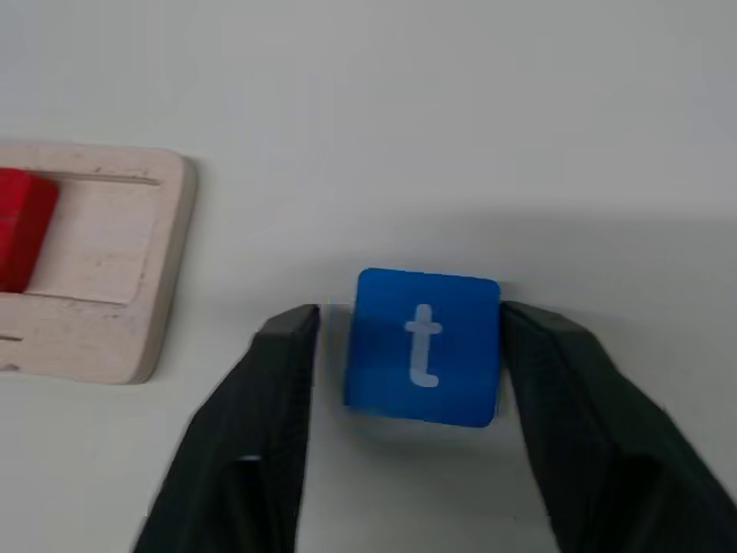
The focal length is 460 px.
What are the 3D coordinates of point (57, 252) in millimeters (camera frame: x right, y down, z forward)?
(-79, -6, 115)

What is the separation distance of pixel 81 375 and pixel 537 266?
109mm

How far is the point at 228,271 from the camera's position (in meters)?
0.11

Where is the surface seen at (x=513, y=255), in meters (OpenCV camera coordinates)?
(0.035, -0.005, 0.106)

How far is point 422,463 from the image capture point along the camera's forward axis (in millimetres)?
97

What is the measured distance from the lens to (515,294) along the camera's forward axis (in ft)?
0.34

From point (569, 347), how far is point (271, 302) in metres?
0.07

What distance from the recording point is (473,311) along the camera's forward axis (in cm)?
9.8

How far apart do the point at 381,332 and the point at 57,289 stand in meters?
0.08

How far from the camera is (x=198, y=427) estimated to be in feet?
0.22

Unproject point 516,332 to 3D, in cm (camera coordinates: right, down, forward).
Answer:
(3.1, 1.1, 9.3)

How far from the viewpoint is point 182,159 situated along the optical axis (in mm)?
116

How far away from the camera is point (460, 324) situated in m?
0.10

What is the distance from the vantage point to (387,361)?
97 mm

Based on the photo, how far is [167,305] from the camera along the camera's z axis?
112mm

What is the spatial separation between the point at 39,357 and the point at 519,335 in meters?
0.11

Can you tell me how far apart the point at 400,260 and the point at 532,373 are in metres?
0.04
